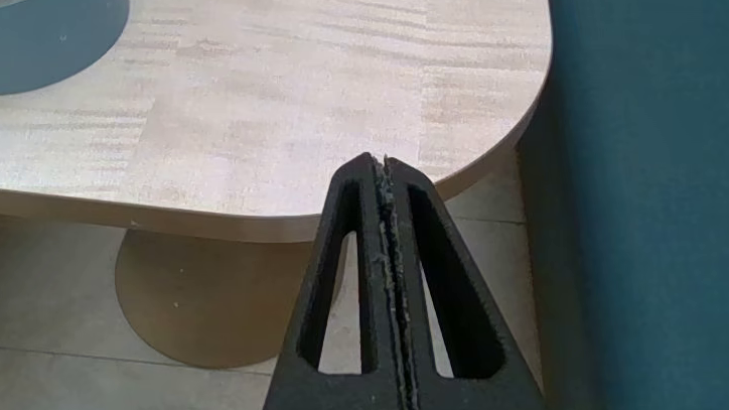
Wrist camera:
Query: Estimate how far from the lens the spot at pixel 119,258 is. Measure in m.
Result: It's roughly 1.113 m from the lens.
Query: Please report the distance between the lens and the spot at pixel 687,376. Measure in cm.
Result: The camera is 55.4 cm from the spot at pixel 687,376.
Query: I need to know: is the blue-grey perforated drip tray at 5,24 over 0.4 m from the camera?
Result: Nope
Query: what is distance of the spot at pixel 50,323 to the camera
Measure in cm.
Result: 103.6 cm from the camera.
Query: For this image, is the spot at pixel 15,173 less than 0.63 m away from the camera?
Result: Yep
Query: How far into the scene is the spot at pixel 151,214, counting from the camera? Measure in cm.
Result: 27.9 cm.
